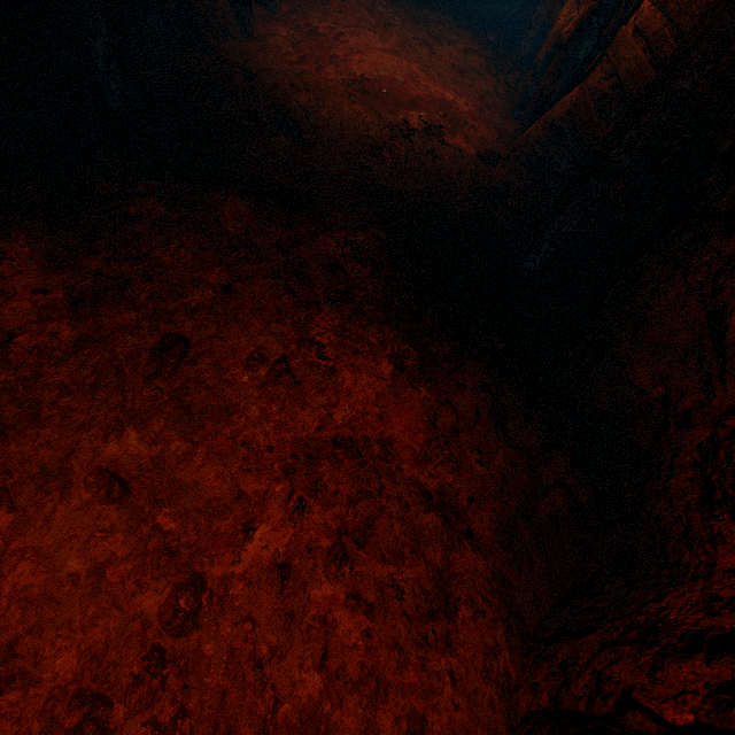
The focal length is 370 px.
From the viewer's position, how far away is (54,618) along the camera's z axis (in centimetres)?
162

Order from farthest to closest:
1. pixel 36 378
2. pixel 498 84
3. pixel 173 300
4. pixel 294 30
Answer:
1. pixel 498 84
2. pixel 294 30
3. pixel 173 300
4. pixel 36 378

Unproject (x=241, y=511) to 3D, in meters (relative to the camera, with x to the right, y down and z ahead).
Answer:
(-0.68, 0.78, 1.99)

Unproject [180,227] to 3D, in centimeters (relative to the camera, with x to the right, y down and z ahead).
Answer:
(-139, -104, 273)

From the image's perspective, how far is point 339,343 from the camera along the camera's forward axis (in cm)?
256

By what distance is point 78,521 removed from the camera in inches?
70.9

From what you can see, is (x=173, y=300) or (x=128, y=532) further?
(x=173, y=300)

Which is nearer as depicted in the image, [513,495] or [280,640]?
[280,640]

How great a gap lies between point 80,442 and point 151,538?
64 cm

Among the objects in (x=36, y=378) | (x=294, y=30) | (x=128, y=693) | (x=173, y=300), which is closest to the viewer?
(x=128, y=693)

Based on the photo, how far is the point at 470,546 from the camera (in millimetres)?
2270

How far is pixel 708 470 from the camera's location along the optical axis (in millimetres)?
2072

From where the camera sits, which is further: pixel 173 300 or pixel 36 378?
pixel 173 300

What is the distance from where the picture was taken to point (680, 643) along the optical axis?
160 cm

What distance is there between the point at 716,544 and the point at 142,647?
280 cm

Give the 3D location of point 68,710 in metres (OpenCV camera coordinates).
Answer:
(-1.20, 1.37, 1.47)

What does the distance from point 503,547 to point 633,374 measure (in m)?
1.53

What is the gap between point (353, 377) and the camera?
2473 mm

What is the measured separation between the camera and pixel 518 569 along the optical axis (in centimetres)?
226

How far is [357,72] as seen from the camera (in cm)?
510

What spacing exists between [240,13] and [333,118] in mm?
2072

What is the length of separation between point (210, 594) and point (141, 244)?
2.30 metres

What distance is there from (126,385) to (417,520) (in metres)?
1.92
